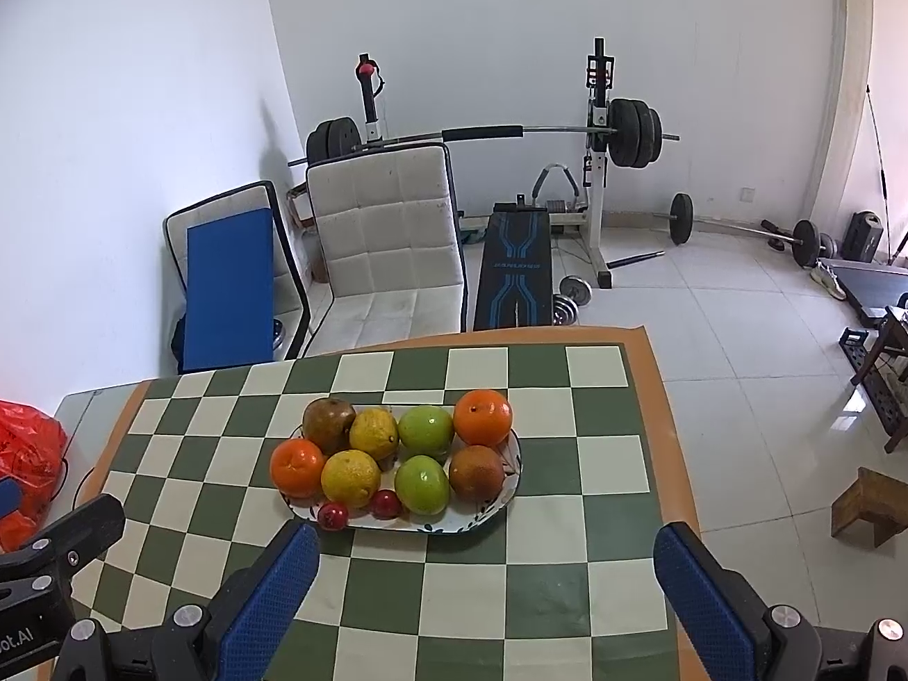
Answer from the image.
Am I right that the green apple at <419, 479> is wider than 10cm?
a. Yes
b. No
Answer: b.
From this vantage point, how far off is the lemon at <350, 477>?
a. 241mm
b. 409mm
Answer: b.
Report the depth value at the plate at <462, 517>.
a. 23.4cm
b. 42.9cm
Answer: b.
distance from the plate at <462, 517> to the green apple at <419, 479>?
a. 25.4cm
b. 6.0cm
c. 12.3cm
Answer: b.
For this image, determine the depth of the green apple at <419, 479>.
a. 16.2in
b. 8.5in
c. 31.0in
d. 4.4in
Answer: a.
